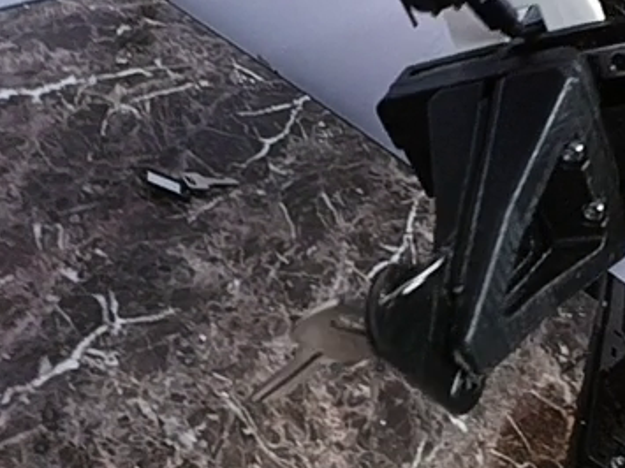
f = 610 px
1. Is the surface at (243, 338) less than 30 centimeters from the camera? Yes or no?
No
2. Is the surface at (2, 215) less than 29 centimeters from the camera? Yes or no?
No
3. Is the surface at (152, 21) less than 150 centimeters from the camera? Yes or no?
Yes
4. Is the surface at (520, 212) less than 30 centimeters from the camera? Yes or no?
Yes
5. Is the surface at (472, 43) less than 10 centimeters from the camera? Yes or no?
No
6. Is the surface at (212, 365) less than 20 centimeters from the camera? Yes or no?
No
